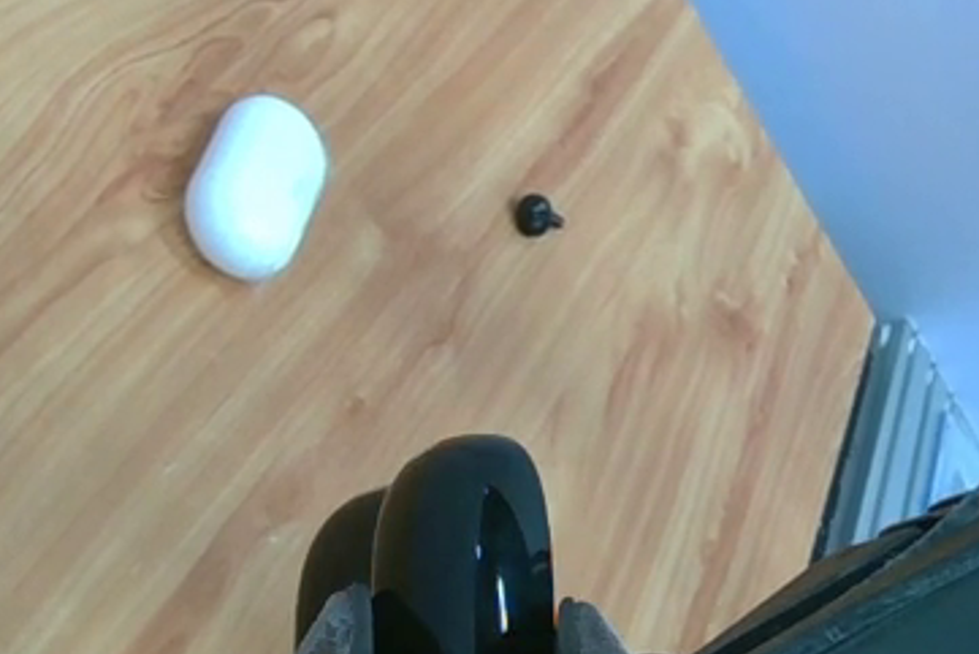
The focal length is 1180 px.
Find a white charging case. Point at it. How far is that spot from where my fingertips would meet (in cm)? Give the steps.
Where the fingertips would meet: pixel (471, 621), depth ≈ 14.9 cm
White charging case: pixel (256, 180), depth ≈ 36.7 cm
Forward = object depth − fingertip depth = 36.7 − 14.9 = 21.8 cm
Right of the fingertips ≈ -6.9 cm
Down from the fingertips ≈ -11.2 cm
Total distance = √(forward² + right² + down²) = √(21.8² + (-6.9)² + (-11.2)²) = 25.5 cm
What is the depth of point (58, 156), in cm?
34.4
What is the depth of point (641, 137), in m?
0.606
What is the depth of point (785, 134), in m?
0.765
